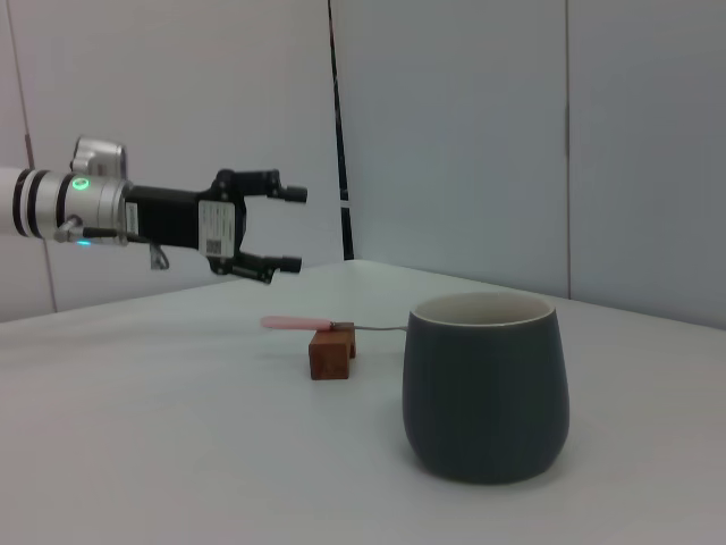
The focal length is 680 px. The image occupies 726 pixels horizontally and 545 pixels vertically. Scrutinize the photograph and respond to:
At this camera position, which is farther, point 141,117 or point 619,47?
point 141,117

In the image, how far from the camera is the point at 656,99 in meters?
0.625

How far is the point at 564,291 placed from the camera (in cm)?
76.9

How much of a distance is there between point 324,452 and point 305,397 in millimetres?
99

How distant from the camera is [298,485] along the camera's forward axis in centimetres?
39.4

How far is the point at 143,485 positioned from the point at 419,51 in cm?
65.8

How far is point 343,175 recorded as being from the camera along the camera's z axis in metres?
1.103

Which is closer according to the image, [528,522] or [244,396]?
[528,522]

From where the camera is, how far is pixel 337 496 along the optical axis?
1.242ft

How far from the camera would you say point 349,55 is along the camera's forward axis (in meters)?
1.012

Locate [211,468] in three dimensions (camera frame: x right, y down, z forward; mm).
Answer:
(-97, 118, 421)

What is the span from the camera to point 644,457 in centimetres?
40.5

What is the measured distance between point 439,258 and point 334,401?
0.456 meters

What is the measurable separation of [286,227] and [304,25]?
0.296 meters

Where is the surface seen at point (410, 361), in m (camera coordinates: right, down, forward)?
(0.023, 0.050, 0.393)

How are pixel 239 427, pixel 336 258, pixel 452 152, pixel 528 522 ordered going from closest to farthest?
1. pixel 528 522
2. pixel 239 427
3. pixel 452 152
4. pixel 336 258

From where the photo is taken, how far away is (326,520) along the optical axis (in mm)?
355

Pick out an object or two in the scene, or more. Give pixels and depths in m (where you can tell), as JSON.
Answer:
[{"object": "spoon", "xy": [297, 324]}, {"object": "cup", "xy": [487, 387], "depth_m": 0.365}]
